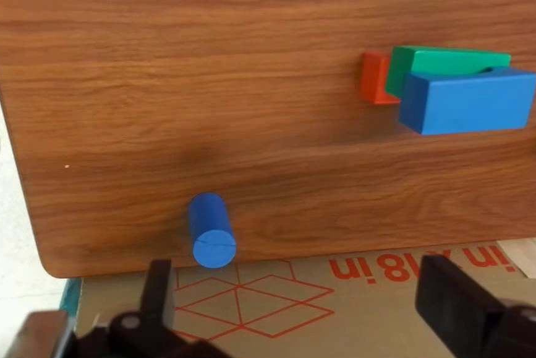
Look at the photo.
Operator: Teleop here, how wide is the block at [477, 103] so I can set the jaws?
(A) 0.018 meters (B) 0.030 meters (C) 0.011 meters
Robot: B
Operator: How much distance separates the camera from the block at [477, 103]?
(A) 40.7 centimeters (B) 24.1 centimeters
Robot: B
